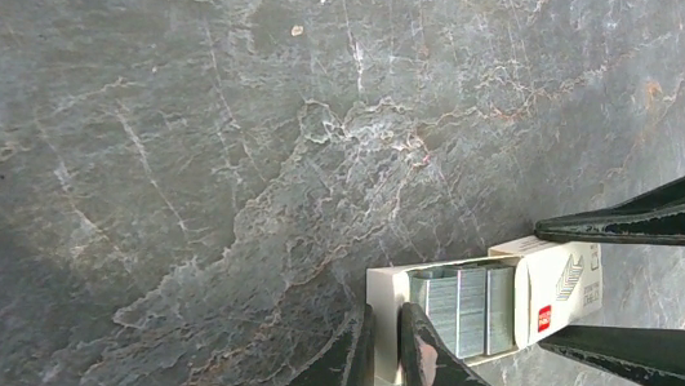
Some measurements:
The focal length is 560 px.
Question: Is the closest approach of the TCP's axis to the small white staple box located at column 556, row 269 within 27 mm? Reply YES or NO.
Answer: NO

